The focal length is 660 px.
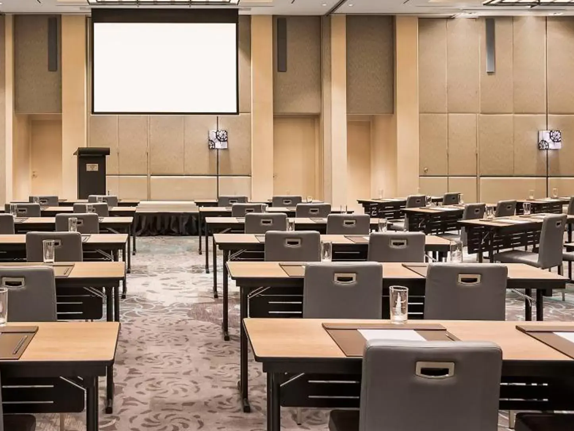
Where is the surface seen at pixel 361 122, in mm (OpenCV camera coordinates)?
(1792, -2355, 16889)

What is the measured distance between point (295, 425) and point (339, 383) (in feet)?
3.93

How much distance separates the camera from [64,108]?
45.7 feet

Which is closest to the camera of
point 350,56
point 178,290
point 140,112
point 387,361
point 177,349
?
point 387,361

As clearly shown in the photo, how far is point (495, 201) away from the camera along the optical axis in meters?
16.2

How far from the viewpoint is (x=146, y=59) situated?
493 inches

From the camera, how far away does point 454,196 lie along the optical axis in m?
11.9

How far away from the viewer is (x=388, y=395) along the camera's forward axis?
7.26 feet

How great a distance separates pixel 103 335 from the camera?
257 cm

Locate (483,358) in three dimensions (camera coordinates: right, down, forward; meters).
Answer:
(0.59, 0.43, 2.23)

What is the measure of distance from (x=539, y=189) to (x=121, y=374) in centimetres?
1345

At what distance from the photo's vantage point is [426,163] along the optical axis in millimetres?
15672

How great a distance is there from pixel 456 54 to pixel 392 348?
1443 cm

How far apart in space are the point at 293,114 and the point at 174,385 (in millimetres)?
11468

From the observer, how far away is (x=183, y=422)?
3.94m

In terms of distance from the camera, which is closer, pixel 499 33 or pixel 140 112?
pixel 140 112

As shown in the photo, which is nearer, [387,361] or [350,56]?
[387,361]

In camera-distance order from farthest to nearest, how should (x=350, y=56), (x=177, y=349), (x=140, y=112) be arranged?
1. (x=350, y=56)
2. (x=140, y=112)
3. (x=177, y=349)

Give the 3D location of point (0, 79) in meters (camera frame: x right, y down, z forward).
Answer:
(-6.36, -3.01, 13.67)

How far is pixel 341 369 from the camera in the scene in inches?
97.3

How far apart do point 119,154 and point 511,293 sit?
30.2 feet

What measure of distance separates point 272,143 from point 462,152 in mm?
4307
